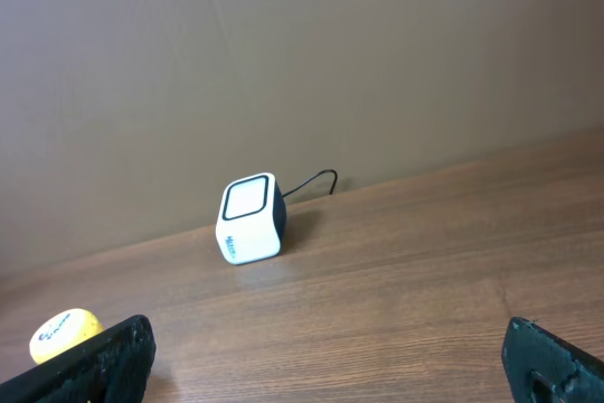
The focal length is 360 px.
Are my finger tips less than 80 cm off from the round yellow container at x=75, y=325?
yes
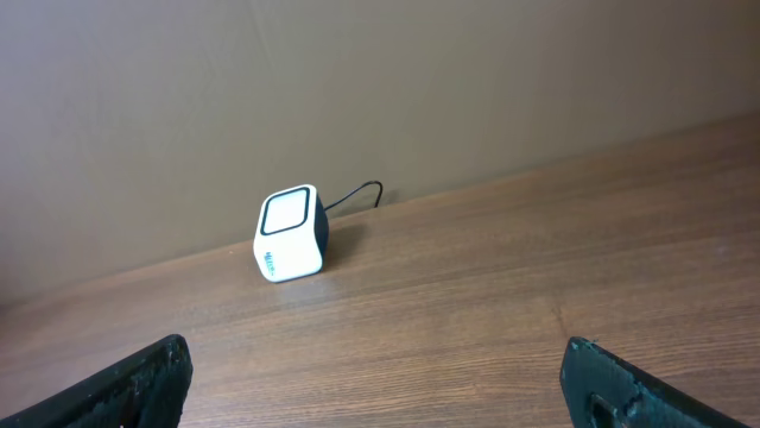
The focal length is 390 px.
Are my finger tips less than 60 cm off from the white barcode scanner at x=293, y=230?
yes
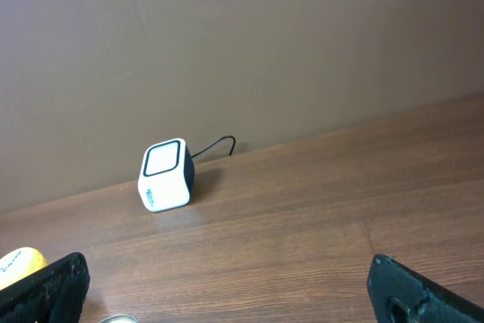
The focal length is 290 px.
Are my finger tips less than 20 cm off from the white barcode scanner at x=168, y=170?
no
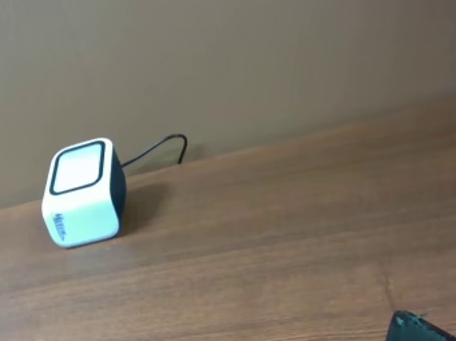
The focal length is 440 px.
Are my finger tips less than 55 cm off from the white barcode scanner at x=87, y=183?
yes
